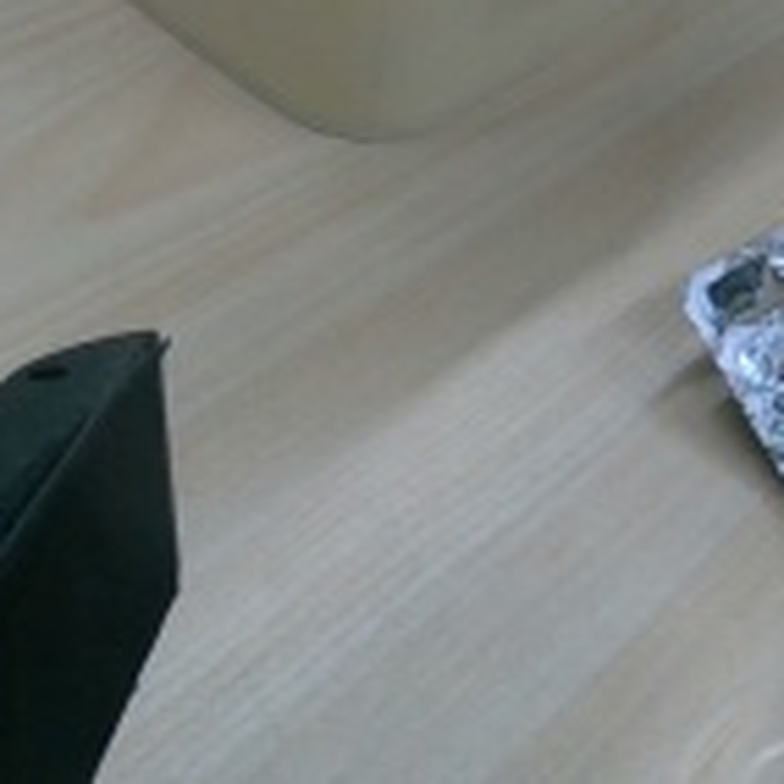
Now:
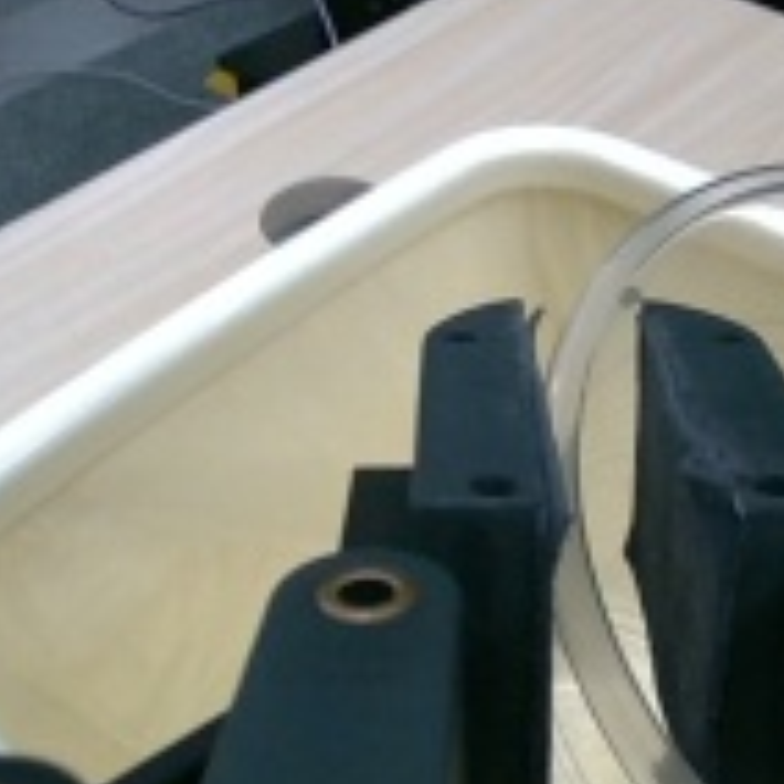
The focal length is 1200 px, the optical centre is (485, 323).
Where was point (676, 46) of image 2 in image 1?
out of view
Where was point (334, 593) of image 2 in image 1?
on the gripper
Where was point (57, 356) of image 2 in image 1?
out of view
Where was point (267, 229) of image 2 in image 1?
out of view
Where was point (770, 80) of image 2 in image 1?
out of view
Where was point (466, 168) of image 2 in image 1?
out of view
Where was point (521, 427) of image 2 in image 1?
on the gripper
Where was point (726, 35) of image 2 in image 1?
out of view
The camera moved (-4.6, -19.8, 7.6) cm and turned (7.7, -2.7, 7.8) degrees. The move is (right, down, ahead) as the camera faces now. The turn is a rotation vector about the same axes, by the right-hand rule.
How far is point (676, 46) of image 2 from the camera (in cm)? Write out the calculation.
In image 1: out of view, so can't triangulate
Estimated depth ≈ 53.7 cm
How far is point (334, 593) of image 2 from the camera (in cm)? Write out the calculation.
In image 1: it moves with the camera, so can't triangulate
Estimated depth ≈ 7.1 cm
